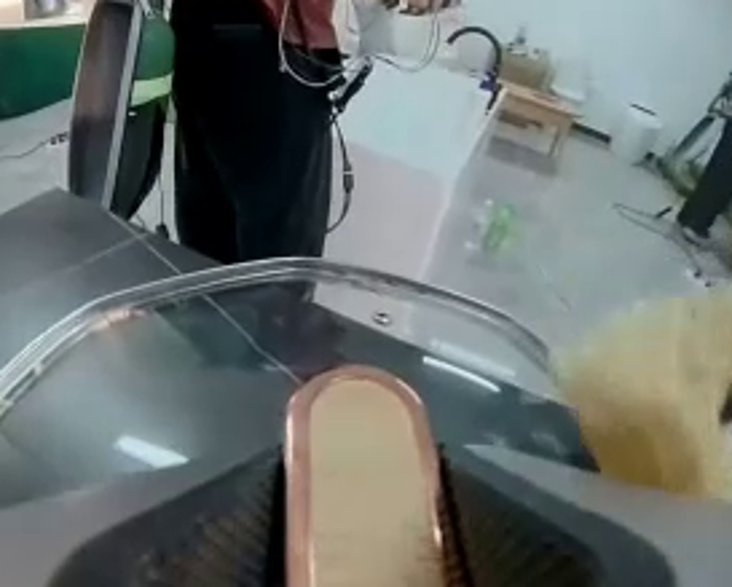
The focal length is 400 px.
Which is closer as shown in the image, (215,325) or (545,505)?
(545,505)

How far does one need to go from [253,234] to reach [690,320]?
2.464 feet

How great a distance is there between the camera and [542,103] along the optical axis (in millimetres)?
2621

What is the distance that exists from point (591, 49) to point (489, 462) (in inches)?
178.35

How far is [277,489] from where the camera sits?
0.092 m

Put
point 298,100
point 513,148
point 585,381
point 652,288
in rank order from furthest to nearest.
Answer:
point 513,148 → point 652,288 → point 298,100 → point 585,381

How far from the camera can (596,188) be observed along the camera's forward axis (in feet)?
8.755

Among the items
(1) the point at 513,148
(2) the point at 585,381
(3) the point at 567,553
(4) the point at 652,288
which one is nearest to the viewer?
(3) the point at 567,553

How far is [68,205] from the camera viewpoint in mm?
248

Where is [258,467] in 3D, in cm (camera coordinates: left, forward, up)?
(2.5, 9.0, -4.1)

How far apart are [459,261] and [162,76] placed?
1.328 m

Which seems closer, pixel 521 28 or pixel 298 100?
pixel 298 100

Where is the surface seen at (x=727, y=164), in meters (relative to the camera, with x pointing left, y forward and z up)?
(-2.557, 2.194, 0.842)

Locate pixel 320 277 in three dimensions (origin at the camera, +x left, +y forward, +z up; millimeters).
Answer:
(27, 233, 9)

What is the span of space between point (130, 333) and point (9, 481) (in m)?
0.086

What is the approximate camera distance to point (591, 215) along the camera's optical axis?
2.273 meters

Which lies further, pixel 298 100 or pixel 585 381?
pixel 298 100

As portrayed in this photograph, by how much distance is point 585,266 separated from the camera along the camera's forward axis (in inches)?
71.05

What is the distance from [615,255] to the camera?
1.959m

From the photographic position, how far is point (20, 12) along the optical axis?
193.4cm

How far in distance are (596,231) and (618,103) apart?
2404mm

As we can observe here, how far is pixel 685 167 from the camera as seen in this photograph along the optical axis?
121.00 inches

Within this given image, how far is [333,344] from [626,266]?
2180 mm
